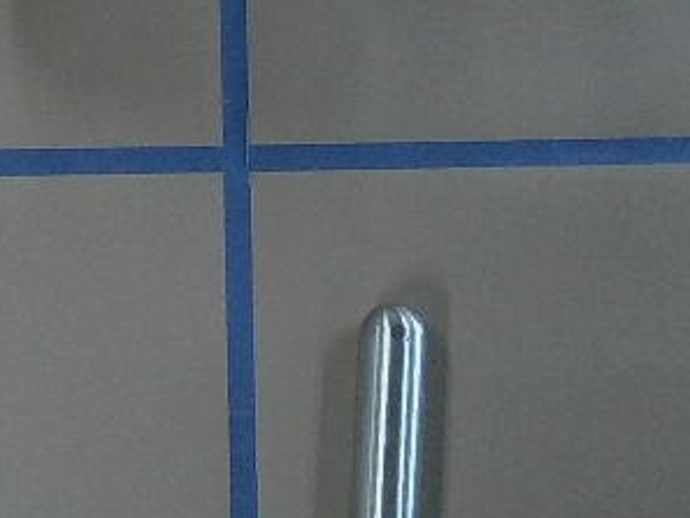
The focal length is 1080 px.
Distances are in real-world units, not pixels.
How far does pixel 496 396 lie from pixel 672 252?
84 mm

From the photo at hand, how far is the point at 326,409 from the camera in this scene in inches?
15.49

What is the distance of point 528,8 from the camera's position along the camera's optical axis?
412mm

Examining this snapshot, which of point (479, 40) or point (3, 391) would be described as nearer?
point (3, 391)

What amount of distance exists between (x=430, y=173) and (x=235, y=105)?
0.248 ft

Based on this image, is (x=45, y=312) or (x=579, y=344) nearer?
(x=45, y=312)

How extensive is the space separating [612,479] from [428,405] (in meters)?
0.073

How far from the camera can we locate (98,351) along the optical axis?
384 millimetres

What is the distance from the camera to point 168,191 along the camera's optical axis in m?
0.391

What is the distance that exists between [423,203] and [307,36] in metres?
0.075

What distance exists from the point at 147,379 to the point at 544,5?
0.657 feet

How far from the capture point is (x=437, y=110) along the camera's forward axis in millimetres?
405

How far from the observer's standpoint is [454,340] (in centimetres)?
40.1

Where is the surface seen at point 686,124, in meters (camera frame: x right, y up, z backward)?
(0.125, 0.049, -0.417)

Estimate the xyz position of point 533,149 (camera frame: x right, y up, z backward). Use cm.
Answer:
(6.8, 4.0, -40.9)

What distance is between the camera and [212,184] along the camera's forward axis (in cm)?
39.3

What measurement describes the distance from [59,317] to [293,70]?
0.407ft

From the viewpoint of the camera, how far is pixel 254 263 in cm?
39.3

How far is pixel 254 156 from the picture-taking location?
0.396 m

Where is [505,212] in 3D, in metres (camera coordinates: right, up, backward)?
(0.058, 0.017, -0.406)
